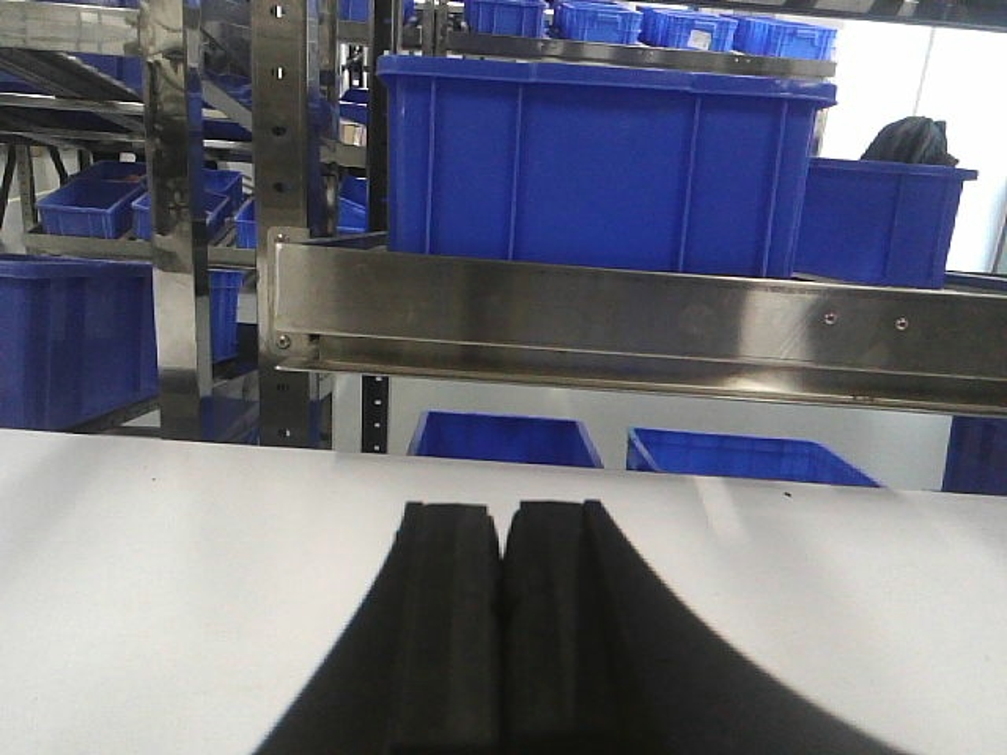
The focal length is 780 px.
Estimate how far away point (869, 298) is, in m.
0.628
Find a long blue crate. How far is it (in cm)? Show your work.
Pixel: (600, 165)
Edge pixels: (391, 153), (804, 179)
Size in pixels = sqrt((804 - 391)**2 + (179 - 153)**2) = 414 px
True size ~ 32.7 cm
Depth = focal length * true size / size in pixels = 780 * 32.7 / 414 = 61.6 cm
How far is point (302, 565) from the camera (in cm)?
50.6
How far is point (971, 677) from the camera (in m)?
0.450
